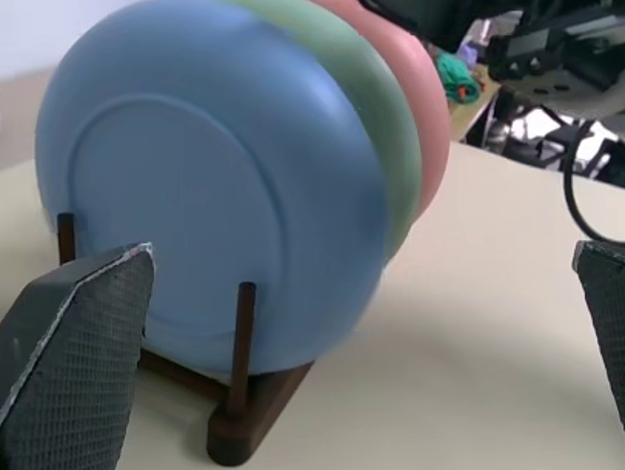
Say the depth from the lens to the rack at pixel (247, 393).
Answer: 30.7 cm
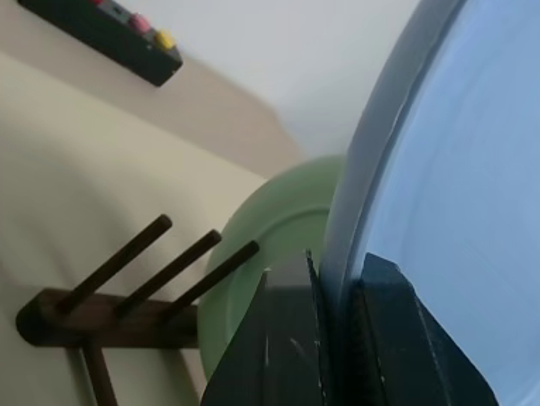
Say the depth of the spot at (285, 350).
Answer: 6.8 cm
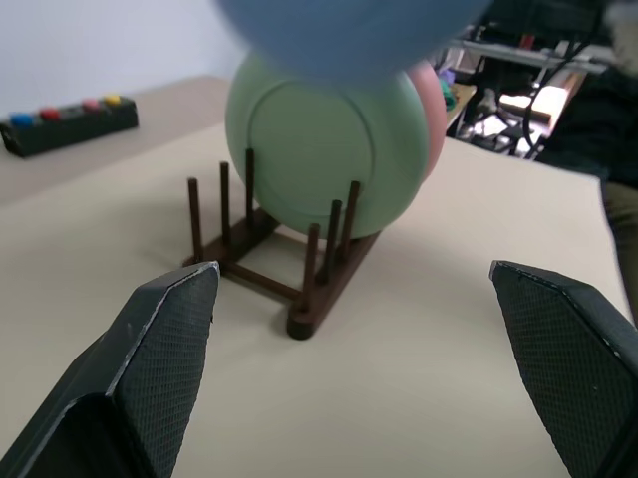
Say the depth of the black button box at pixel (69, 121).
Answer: 51.3 cm
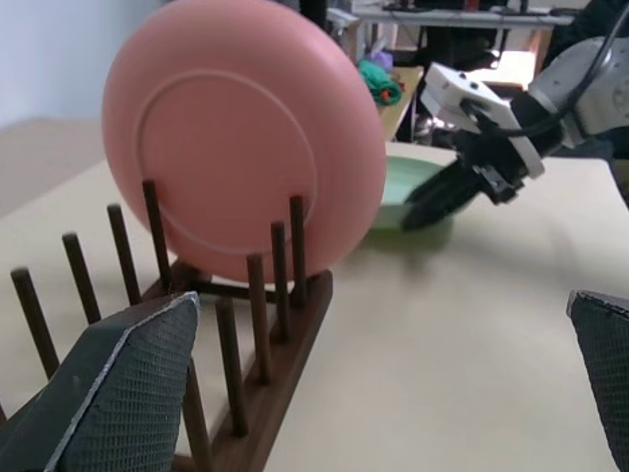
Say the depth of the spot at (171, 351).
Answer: 9.0 cm
